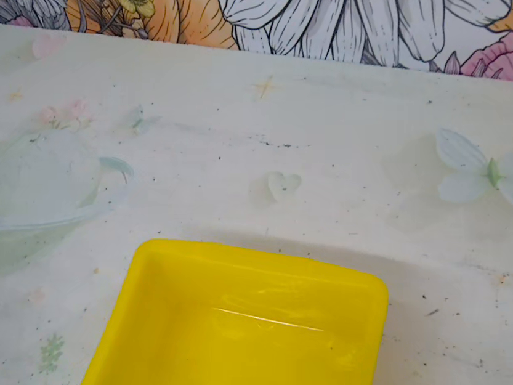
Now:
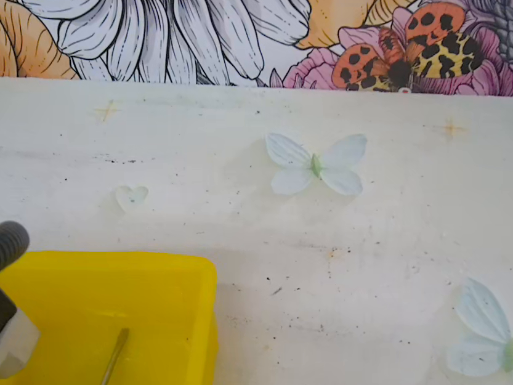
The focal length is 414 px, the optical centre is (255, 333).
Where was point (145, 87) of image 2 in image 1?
[306, 63]
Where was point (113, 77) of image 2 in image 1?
[272, 50]
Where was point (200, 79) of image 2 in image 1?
[365, 58]
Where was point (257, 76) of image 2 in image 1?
[432, 58]
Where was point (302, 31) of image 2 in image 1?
[501, 11]
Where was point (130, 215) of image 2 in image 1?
[281, 205]
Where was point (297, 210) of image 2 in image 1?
[465, 223]
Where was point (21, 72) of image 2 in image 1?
[181, 38]
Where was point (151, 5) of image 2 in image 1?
out of view
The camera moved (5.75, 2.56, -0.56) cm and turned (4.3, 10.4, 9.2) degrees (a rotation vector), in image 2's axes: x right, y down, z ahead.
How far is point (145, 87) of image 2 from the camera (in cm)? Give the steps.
Same point in image 1: (306, 63)
Lens distortion: small, but non-square pixels can throw off triangulation
Estimated depth ≈ 48.2 cm
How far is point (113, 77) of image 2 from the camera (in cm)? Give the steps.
Same point in image 1: (272, 50)
Lens distortion: small, but non-square pixels can throw off triangulation
Estimated depth ≈ 51.6 cm
